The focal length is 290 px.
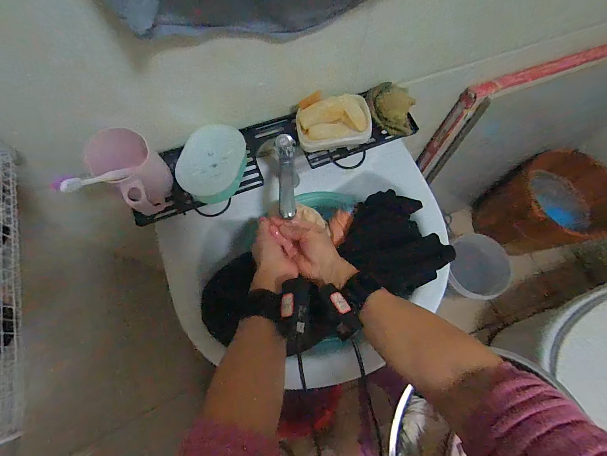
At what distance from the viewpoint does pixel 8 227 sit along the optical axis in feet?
0.994

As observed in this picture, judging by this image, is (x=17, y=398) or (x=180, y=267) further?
(x=180, y=267)

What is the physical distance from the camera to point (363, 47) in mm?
443

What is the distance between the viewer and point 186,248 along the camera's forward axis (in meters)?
0.522

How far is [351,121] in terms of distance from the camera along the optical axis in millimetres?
461

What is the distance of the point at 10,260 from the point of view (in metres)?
0.291

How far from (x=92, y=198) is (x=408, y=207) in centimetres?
51.5

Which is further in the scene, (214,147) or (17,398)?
(214,147)

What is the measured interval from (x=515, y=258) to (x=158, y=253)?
1186mm

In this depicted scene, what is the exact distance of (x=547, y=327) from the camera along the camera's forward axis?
99.9 centimetres

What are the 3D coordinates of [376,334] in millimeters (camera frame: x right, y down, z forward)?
(88, 129, 352)

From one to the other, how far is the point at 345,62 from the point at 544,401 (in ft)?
1.532

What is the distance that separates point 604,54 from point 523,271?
0.725 m

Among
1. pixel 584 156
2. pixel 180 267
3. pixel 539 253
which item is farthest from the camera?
pixel 539 253

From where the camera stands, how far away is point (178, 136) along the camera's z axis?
43.4 centimetres

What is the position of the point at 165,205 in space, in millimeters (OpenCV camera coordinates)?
(-214, -35, 449)

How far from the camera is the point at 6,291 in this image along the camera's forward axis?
0.273 meters

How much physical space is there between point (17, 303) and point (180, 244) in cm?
24.6

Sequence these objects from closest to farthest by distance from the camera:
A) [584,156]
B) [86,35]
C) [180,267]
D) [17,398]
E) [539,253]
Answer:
[17,398]
[86,35]
[180,267]
[584,156]
[539,253]

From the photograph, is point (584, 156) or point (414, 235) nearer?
point (414, 235)

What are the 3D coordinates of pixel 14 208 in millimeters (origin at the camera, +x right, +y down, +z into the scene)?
(-318, -22, 319)

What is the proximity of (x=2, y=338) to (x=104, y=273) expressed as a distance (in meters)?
0.189

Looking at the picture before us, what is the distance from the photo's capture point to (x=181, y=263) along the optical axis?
51.6 centimetres
